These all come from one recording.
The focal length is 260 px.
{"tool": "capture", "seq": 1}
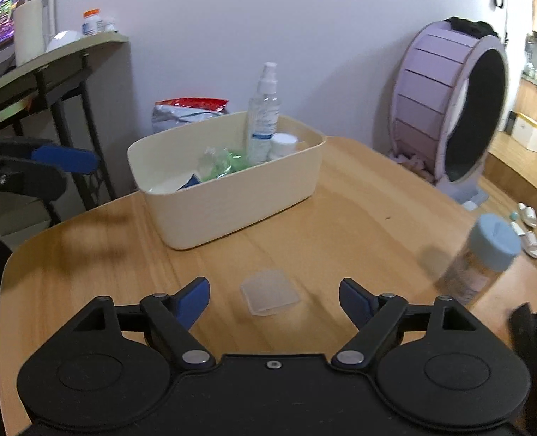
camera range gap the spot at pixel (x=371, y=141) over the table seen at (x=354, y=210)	36.9 inches
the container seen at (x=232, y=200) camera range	8.9 inches
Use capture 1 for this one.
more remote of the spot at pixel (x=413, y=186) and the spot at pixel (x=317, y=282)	the spot at pixel (x=413, y=186)
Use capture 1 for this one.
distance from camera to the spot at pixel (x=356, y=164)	14.8 inches
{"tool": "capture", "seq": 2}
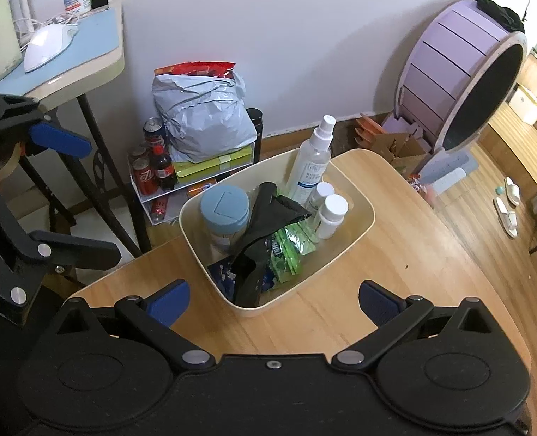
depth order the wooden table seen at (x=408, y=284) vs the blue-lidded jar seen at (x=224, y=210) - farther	the wooden table
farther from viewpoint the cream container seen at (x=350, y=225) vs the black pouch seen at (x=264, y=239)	the cream container
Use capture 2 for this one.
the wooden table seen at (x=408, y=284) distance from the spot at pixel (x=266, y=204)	8.8 inches
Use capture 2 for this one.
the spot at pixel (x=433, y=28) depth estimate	25.6 inches
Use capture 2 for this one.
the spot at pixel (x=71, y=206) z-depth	31.2 inches
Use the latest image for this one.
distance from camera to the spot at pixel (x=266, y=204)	11.8 inches
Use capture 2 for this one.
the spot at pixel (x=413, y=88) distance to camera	34.2 inches
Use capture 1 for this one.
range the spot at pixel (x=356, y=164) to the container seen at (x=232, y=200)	9.1 inches
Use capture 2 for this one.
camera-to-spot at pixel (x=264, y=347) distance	10.6 inches
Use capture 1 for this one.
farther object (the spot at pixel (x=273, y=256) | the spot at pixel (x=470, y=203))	the spot at pixel (x=470, y=203)
